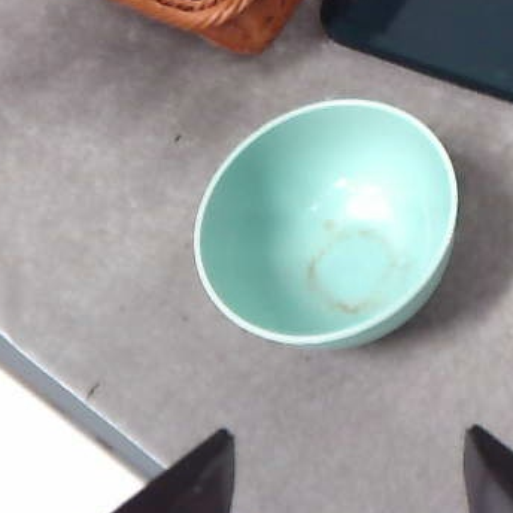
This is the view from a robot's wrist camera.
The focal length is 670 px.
the teal-green bowl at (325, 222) left/right of gripper ... Left.
forward gap from fingertips along the gripper's pointing direction to the teal-green bowl ... 236 mm.
